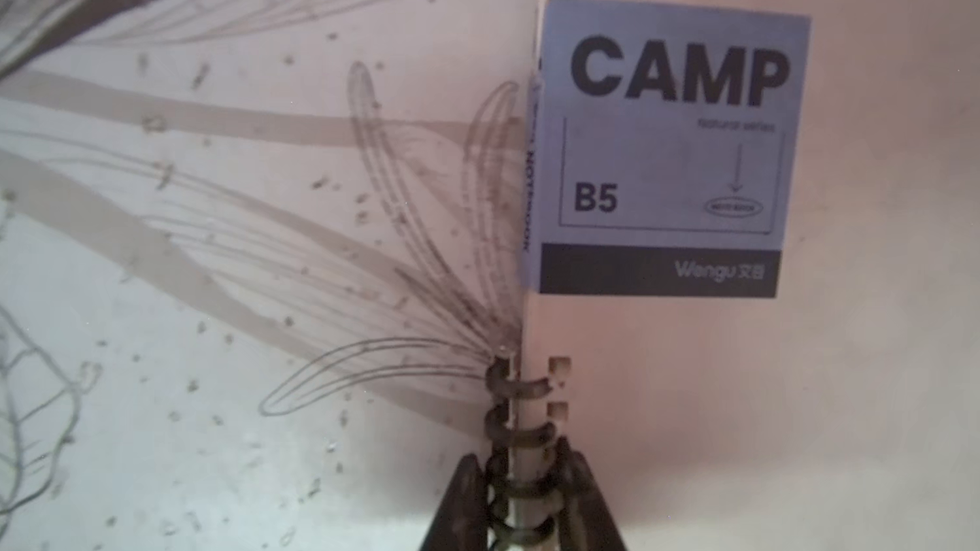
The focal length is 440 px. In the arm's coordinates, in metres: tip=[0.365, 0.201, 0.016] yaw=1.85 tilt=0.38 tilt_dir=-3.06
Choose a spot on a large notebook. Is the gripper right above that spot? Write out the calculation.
Large notebook: pixel (922, 253)
Where the gripper would land: (522, 482)
Error right in the image ≈ 0.092 m
Error up in the image ≈ 0.045 m
Image right, in the arm's axes = (cos(yaw), sin(yaw)) = (cos(1.85), sin(1.85)) = (-0.276, 0.961)
Image up, in the arm's axes = (-sin(yaw), cos(yaw)) = (-0.961, -0.276)
Move = error right * image right + error up * image up = 0.092 * (-0.276, 0.961) + 0.045 * (-0.961, -0.276) = (-0.069, 0.076) m
Goal = tip + move = (0.365, 0.201) + (-0.069, 0.076) = (0.296, 0.277) m
Length of the move = sqrt((-0.069)^2 + 0.076^2) = 0.103 m
Lined up (within 0.02 m)? 0.103 >= 0.02, so no
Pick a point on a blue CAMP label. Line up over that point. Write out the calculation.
Blue CAMP label: pixel (670, 145)
Where the gripper would land: (522, 482)
Error right in the image ≈ 0.032 m
Error up in the image ≈ 0.067 m
Image right, in the arm's axes = (cos(yaw), sin(yaw)) = (cos(1.85), sin(1.85)) = (-0.276, 0.961)
Image up, in the arm's axes = (-sin(yaw), cos(yaw)) = (-0.961, -0.276)
Move = error right * image right + error up * image up = 0.032 * (-0.276, 0.961) + 0.067 * (-0.961, -0.276) = (-0.073, 0.012) m
Goal = tip + move = (0.365, 0.201) + (-0.073, 0.012) = (0.292, 0.213) m
Length of the move = sqrt((-0.073)^2 + 0.012^2) = 0.074 m
Lined up before the move (within 0.02 m)? 0.074 >= 0.02, so no
